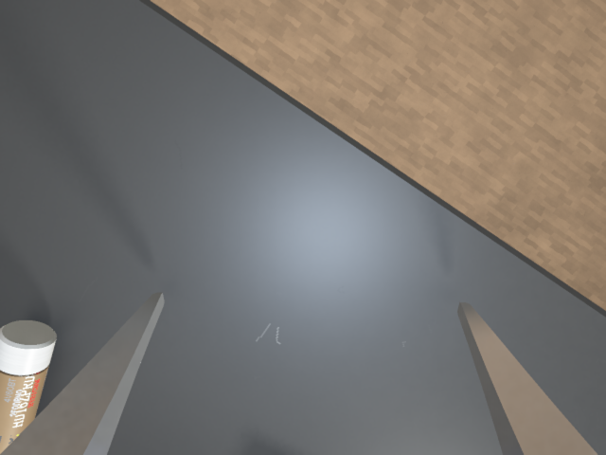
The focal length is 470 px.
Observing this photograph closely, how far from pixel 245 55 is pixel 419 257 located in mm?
779

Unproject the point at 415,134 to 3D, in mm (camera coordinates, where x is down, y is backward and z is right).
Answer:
(-177, -886, 213)

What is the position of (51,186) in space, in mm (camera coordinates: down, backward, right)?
(-15, -165, -89)

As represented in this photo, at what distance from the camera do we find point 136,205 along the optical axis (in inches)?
6.52

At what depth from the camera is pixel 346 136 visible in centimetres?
16.1

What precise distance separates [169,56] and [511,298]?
147 mm

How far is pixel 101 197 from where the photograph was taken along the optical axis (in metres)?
0.165

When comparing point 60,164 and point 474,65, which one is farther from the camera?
point 474,65

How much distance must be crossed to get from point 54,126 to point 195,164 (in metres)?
0.050

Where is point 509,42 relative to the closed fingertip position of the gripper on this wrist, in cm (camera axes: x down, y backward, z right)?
(-36.2, -68.2, 37.3)

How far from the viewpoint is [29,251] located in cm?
17.0

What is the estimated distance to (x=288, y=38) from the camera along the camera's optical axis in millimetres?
852

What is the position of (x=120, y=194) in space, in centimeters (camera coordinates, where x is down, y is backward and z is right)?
(-1.2, -16.5, -6.4)

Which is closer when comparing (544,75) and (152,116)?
(152,116)

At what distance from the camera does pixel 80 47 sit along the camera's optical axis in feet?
0.507

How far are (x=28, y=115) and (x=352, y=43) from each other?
2.547 feet

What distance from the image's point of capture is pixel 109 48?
0.506 feet

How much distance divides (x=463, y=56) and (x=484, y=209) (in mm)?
290

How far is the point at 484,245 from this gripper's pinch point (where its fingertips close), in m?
0.065

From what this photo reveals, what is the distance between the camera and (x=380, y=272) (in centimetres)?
17.0

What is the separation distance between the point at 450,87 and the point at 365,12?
207mm

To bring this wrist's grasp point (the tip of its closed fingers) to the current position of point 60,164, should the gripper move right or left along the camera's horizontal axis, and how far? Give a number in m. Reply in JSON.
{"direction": "left", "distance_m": 0.087}

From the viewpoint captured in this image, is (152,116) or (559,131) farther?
(559,131)

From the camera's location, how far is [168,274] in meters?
0.171
